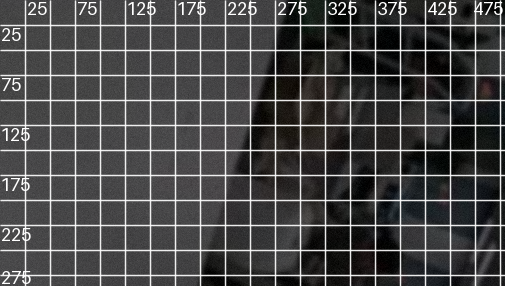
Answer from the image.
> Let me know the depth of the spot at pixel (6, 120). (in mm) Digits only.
233
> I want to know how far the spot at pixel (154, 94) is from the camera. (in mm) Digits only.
347
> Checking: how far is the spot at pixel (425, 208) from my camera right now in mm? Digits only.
13737
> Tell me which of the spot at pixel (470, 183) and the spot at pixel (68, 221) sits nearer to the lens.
spot at pixel (68, 221)
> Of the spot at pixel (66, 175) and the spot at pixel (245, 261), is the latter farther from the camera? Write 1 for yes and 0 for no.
1
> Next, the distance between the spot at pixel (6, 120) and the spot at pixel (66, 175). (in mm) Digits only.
64
